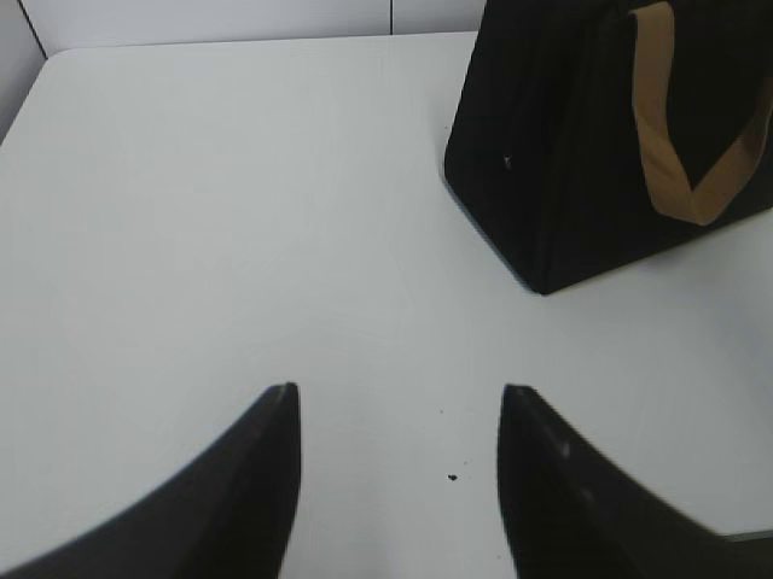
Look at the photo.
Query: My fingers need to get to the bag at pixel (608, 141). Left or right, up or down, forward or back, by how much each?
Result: Travel 10.9 cm to the right, 2.8 cm up and 21.2 cm forward.
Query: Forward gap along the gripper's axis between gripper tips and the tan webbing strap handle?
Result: 24.1 cm forward.
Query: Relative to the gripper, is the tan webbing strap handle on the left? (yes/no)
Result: No
